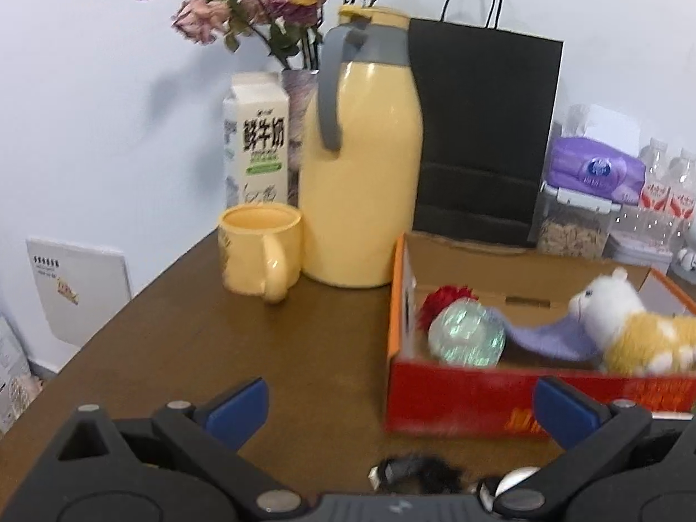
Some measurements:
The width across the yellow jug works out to 0.13 m.
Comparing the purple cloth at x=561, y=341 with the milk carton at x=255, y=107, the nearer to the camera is the purple cloth.
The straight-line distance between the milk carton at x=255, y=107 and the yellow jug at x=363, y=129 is 0.18 m.
